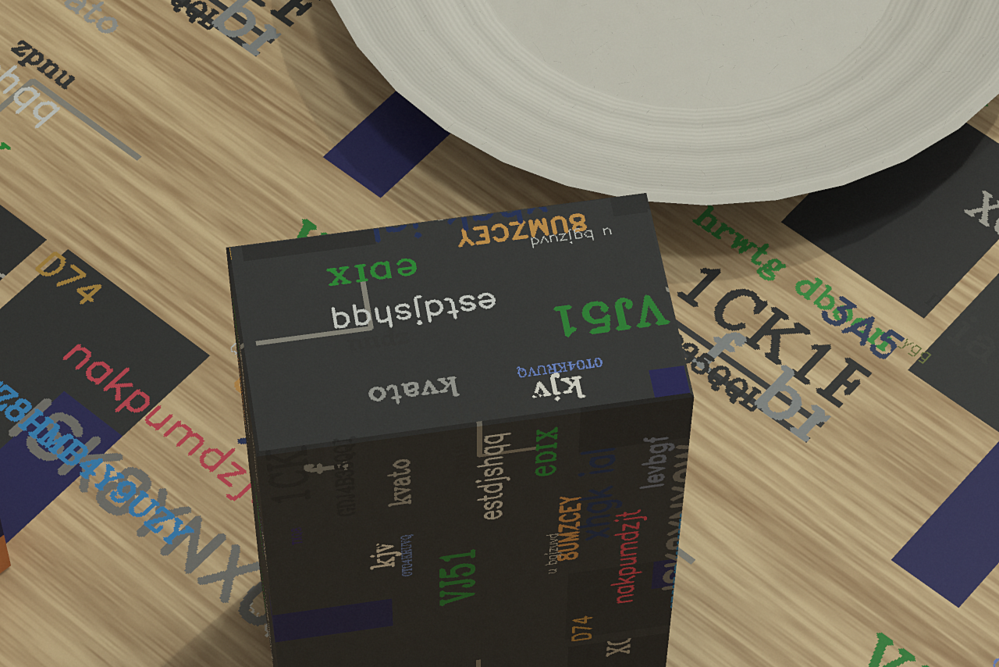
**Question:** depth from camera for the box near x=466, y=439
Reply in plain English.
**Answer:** The estimated depth of the box near x=466, y=439 from the camera is 30.1 in.

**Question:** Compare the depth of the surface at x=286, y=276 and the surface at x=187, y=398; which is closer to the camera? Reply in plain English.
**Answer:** The nearer to the camera, of the surface at x=286, y=276 and the surface at x=187, y=398, is the surface at x=286, y=276.

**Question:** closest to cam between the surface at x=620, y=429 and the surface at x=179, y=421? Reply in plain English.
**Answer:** From the camera's viewpoint, the closer of the surface at x=620, y=429 and the surface at x=179, y=421 is the surface at x=620, y=429.

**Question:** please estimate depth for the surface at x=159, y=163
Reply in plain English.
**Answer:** The distance from the camera to the surface at x=159, y=163 is 39.3 in.

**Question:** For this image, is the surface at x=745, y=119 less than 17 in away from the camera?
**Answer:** nope

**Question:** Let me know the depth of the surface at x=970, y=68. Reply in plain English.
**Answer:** The distance between the camera and the surface at x=970, y=68 comes out to 39.3 in.

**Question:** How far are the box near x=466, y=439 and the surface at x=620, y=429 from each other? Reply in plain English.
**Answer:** Measured in 3D, the distance from the box near x=466, y=439 to the surface at x=620, y=429 is 1.4 in.

